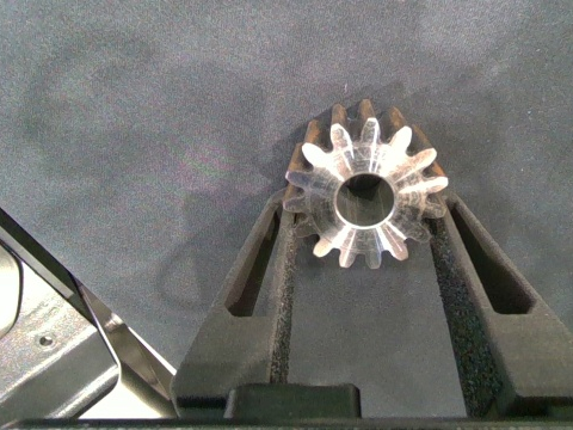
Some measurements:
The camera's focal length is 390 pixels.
Estimate the distance between the camera and the smaller gear at x=347, y=244. Report lengths in metres. 0.106
Compare the depth of the spot at x=562, y=20 and the spot at x=325, y=277. Which is farther? spot at x=325, y=277
Measure the spot at x=197, y=379 to the smaller gear at x=347, y=244, straight line. Report lengths in metres. 0.053
Need to know if the spot at x=386, y=330 is further from the camera than the spot at x=197, y=379. (yes/no) yes
What is the depth value of the spot at x=349, y=96, in metres? 0.107
At what distance from the camera does the spot at x=387, y=164 appear, in metres? 0.097
